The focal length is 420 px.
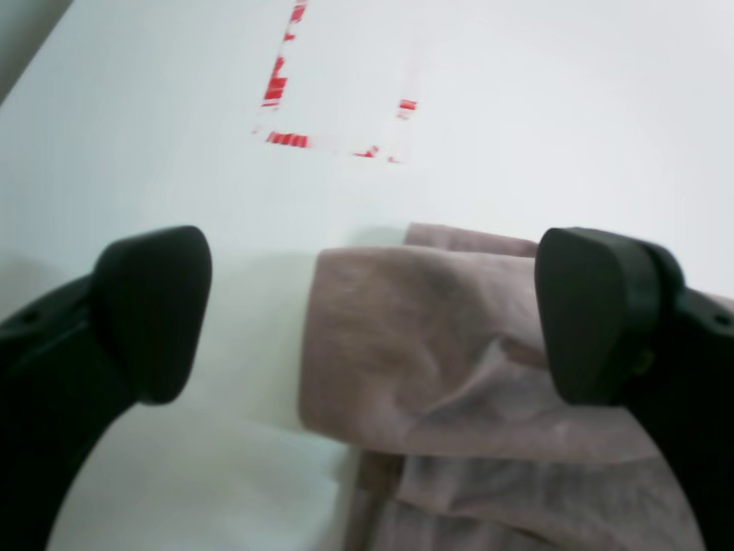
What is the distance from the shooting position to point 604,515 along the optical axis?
13.9 cm

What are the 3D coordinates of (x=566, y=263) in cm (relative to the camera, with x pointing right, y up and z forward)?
(4.1, 0.2, 8.3)

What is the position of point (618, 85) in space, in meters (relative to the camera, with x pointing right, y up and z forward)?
(0.138, 0.104, 0.222)

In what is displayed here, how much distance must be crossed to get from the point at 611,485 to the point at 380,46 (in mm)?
247

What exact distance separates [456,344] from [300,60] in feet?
0.61

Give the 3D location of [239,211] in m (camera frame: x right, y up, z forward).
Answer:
(-0.061, 0.031, 0.202)

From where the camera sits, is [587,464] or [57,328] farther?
[587,464]

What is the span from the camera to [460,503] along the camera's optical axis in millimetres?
143

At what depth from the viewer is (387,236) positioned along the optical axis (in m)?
0.19

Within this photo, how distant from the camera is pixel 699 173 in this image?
19.5 centimetres

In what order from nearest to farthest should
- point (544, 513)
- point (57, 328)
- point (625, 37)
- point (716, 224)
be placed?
point (57, 328)
point (544, 513)
point (716, 224)
point (625, 37)

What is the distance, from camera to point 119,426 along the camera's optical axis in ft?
0.54

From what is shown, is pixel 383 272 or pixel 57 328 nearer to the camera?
pixel 57 328

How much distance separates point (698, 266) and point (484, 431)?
122 mm

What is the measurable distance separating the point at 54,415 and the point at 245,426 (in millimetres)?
107

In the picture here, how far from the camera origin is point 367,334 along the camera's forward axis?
0.17m

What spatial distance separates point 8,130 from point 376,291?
22.6cm

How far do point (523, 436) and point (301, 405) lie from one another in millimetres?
84

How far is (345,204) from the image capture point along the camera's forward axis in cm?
20.1

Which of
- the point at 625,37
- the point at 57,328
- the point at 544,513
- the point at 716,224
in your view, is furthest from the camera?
the point at 625,37

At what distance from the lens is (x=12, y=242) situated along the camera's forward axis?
20.3 centimetres

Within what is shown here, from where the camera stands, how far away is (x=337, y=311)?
0.577 feet

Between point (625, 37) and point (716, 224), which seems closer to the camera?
point (716, 224)
